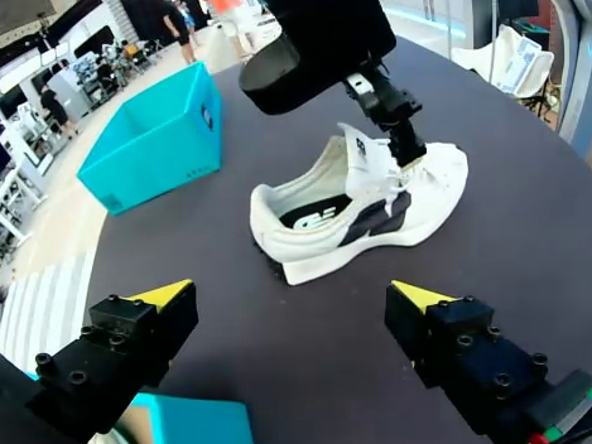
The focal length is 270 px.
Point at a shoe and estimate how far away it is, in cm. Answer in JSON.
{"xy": [355, 203], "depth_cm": 25.2}
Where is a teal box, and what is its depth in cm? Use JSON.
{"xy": [159, 143], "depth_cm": 43.9}
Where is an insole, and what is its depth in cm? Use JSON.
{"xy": [311, 216], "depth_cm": 32.1}
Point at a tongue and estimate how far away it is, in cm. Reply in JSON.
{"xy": [372, 164], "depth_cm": 25.4}
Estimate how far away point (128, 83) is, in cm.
542.8
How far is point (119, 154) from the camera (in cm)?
42.7
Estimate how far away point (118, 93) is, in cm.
524.1
